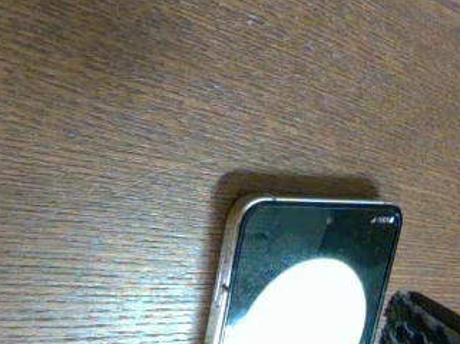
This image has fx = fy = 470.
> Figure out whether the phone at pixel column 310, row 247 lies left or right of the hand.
I'm going with right.
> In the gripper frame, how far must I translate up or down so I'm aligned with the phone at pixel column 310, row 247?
It's 2.5 cm down.
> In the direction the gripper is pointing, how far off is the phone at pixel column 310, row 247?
About 5.3 cm, forward only.
